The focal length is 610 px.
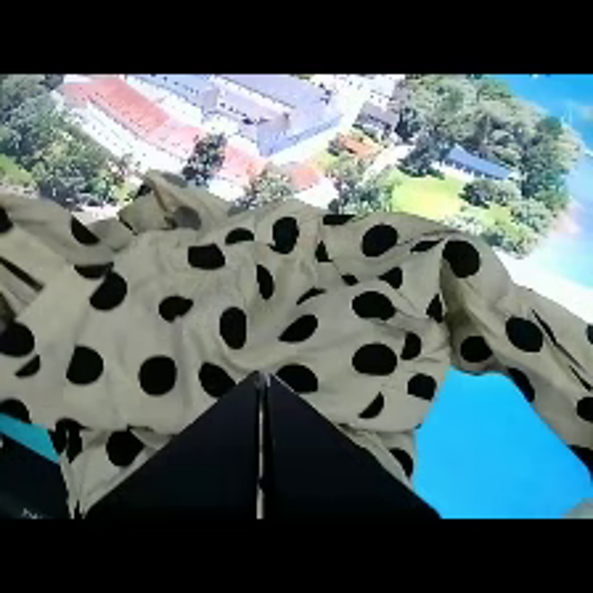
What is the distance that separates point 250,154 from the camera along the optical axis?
0.42 meters

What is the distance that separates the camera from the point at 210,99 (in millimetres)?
435

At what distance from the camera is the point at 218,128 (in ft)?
1.40
